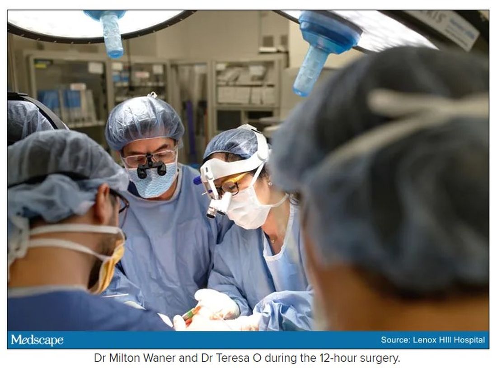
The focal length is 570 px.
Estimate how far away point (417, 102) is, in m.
0.697
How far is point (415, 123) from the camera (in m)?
0.692
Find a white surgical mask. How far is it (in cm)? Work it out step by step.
Position in the image: (250, 207)
Endpoints: (239, 225), (263, 164)
Span in pixels = √((263 - 239)² + (225 - 164)²) = 66 px
Physical span ≈ 13.8 cm
Distance from the camera = focal length × physical span / span in pixels = 570 × 13.8 / 66 = 119.2 cm
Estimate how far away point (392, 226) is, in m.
0.702
